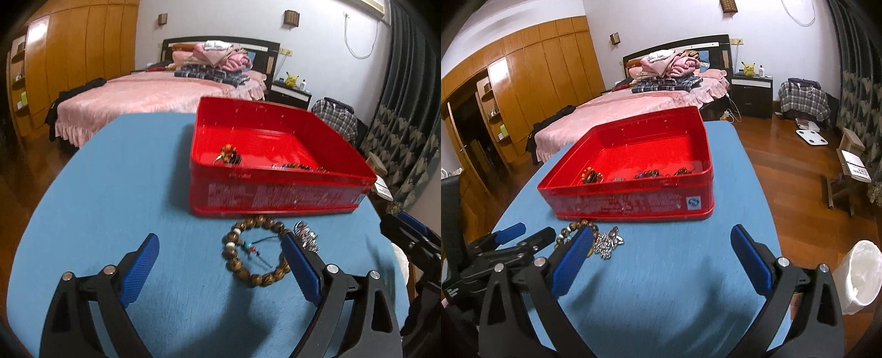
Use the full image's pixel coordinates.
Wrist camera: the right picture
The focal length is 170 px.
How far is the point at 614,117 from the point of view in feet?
2.871

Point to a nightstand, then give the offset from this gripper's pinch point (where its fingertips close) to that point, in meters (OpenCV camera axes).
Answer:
(752, 91), offset (0.985, -1.022, 1.342)

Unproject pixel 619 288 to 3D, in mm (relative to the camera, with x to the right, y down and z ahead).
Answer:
(-44, 111, 146)

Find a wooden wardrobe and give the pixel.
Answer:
(523, 82)

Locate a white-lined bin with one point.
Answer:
[860, 276]

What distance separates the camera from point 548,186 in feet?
0.759

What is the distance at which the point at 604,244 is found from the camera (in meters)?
0.184

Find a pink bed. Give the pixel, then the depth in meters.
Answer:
(634, 107), 0.964 meters

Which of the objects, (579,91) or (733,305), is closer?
(733,305)

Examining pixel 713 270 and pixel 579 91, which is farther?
pixel 579 91

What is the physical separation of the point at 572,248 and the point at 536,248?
9.5cm

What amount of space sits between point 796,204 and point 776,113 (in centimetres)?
149.0

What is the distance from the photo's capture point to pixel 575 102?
2.860 metres

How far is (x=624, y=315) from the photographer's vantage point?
0.121 m

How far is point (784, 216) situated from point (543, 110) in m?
3.630

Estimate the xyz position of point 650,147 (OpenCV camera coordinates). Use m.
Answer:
(-0.028, -0.072, 0.364)

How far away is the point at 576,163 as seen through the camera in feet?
1.021

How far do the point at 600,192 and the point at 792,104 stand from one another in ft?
6.845

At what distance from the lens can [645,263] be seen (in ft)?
0.545

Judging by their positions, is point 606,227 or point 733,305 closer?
point 733,305

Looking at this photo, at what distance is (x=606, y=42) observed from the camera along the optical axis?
242.0cm
